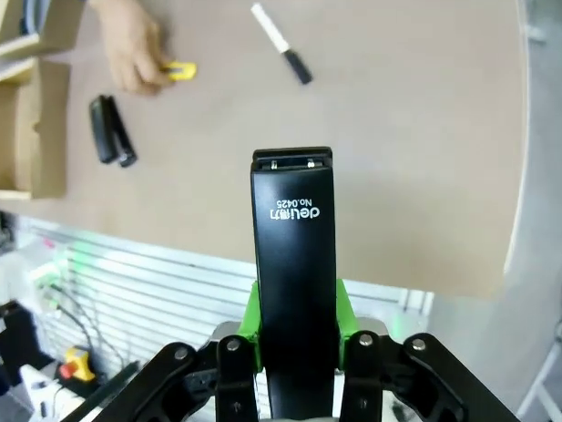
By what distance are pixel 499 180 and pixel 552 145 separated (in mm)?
1109

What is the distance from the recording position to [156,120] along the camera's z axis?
448 mm

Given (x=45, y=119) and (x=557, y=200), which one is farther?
(x=557, y=200)

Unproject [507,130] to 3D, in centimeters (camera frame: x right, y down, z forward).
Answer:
(28.7, -10.3, 34.2)

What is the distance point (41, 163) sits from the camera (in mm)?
440

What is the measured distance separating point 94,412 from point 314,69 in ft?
2.11

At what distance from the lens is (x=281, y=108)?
15.96 inches

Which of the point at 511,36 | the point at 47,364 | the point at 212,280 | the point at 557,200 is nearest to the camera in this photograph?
the point at 511,36

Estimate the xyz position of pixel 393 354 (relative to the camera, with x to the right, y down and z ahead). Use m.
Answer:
(0.038, 0.048, 0.100)

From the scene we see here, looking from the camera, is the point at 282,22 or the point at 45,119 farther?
the point at 45,119

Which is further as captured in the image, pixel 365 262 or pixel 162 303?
pixel 162 303

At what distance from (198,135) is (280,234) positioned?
1.193ft

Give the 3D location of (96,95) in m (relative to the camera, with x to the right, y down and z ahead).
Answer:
(-0.305, -0.193, 0.467)

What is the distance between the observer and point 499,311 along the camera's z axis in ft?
3.88

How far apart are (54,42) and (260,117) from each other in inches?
15.95

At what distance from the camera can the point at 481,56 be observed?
1.103 feet

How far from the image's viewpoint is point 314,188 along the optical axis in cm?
10.7

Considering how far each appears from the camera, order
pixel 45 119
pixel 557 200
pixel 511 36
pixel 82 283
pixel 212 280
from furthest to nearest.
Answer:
pixel 557 200, pixel 82 283, pixel 212 280, pixel 45 119, pixel 511 36

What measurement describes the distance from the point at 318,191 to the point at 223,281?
1.786ft

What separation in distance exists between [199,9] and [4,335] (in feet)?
7.32

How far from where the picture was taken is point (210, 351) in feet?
0.34

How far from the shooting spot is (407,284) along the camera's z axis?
1.309ft

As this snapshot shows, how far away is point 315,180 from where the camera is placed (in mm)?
106
